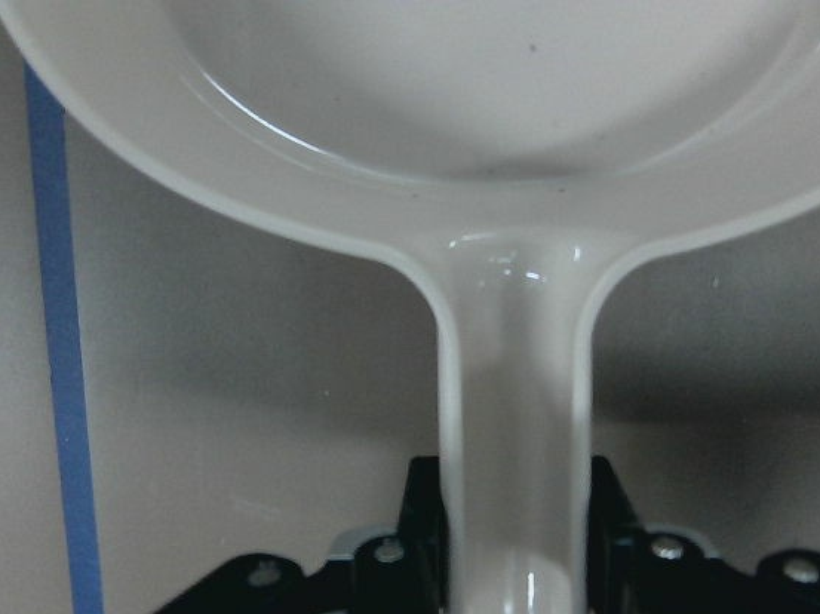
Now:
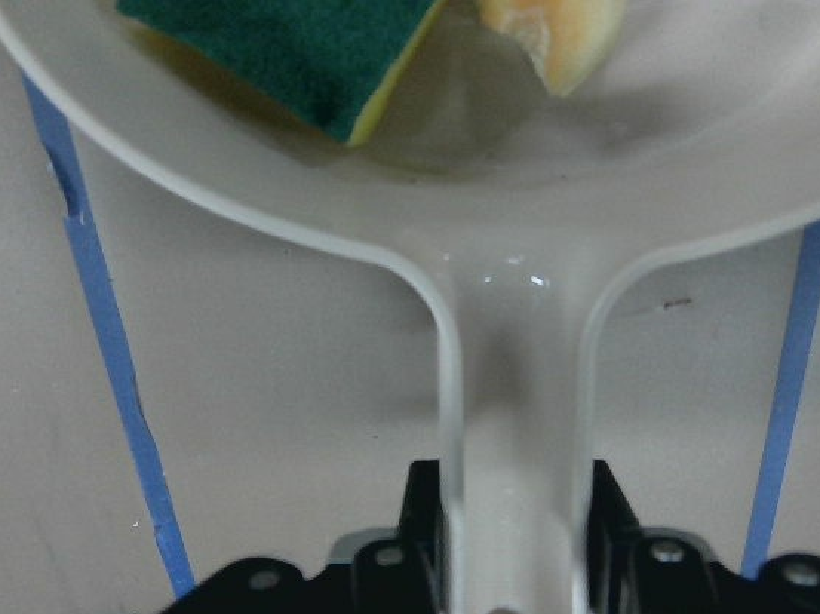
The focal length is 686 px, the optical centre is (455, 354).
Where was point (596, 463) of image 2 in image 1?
on the gripper
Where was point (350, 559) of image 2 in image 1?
on the gripper
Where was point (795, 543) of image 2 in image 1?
out of view
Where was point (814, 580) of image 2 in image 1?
on the gripper
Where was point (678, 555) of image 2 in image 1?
on the gripper
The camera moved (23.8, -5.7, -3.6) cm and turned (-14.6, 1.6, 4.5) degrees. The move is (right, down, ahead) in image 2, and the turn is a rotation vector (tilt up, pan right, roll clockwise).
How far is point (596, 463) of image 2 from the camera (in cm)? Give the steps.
Same point in image 1: it moves with the camera, so can't triangulate
Estimated depth ~ 14.1 cm
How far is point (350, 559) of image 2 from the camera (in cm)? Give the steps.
Same point in image 1: it moves with the camera, so can't triangulate
Estimated depth ~ 10.5 cm
